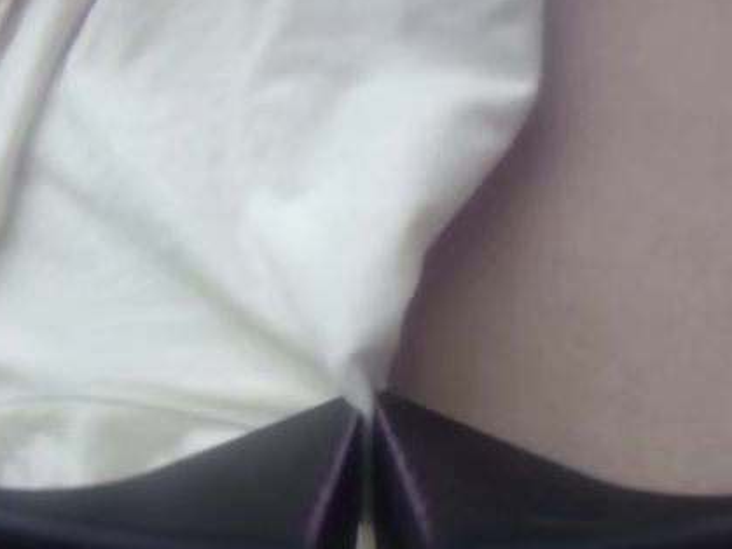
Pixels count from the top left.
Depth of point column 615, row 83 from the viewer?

100 millimetres

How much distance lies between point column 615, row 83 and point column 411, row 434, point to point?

73 millimetres

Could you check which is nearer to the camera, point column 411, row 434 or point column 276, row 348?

point column 411, row 434

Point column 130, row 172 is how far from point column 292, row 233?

52 millimetres

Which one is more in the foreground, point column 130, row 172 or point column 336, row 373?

point column 336, row 373

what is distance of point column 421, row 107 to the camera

103 millimetres

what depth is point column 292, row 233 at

116 millimetres

